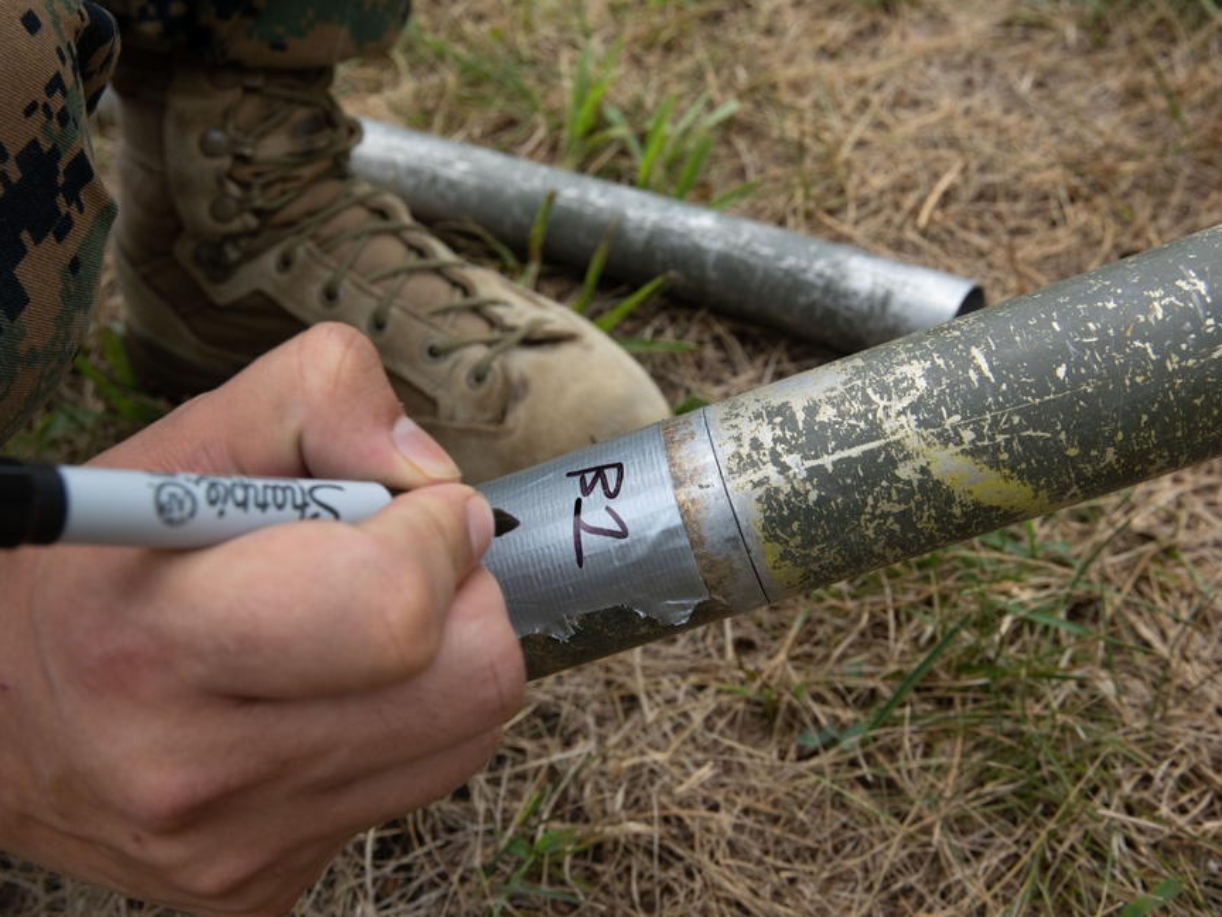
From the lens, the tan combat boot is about 61cm away.
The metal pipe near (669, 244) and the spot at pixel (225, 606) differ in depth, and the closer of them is the spot at pixel (225, 606).
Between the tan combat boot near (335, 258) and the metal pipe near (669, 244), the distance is 13cm.
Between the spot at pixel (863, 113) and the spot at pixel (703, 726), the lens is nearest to the spot at pixel (703, 726).
